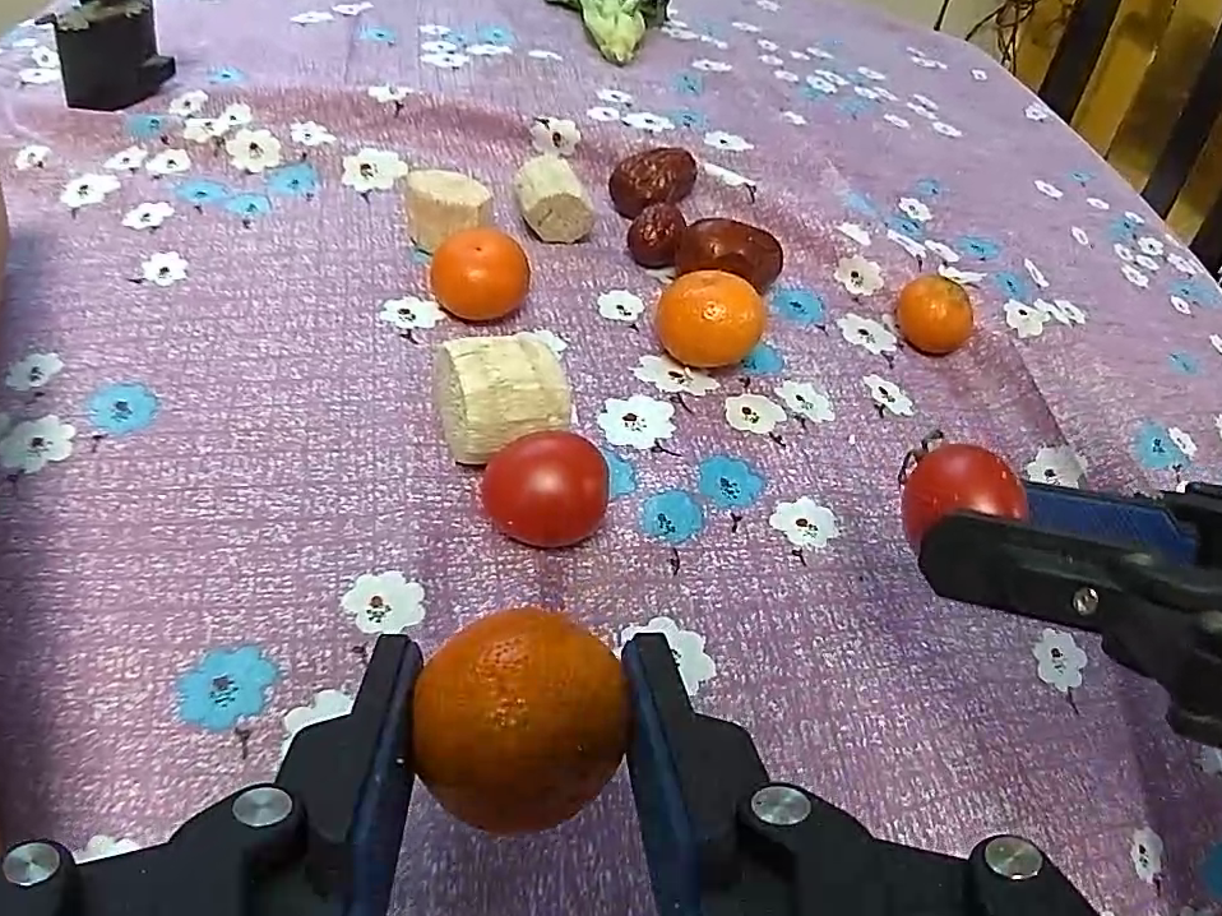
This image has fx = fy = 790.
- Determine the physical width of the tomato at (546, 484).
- ~3.3 cm
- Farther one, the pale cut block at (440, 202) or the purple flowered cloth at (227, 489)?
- the pale cut block
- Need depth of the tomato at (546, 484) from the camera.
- ~19.4 cm
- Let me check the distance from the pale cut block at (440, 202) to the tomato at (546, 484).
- ~13.2 cm
